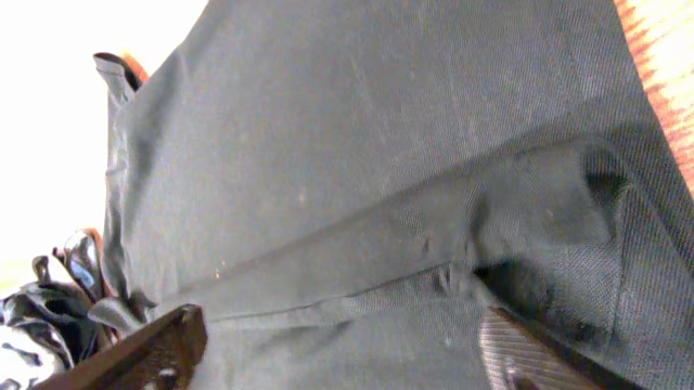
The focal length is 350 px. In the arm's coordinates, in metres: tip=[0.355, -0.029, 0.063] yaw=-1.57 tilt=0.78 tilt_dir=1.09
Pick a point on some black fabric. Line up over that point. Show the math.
Black fabric: at (392, 163)
Where the gripper would land: (459, 263)
Offset right in the picture ≈ -0.036 m
Offset up in the picture ≈ 0.042 m
Picture right, in the arm's axes = (cos(yaw), sin(yaw)) = (cos(-1.57), sin(-1.57)) = (0.001, -1.000)
Picture up, in the arm's axes = (-sin(yaw), cos(yaw)) = (1.000, 0.001)
Move = offset right × picture right + offset up × picture up = -0.036 × (0.001, -1.000) + 0.042 × (1.000, 0.001) = (0.042, 0.036) m
Target = tip + move = (0.355, -0.029) + (0.042, 0.036) = (0.397, 0.007) m
Length of the move = √(0.042² + 0.036²) = 0.055 m
Lined up to begin with (within 0.02 m)? 0.055 ≥ 0.02, so no
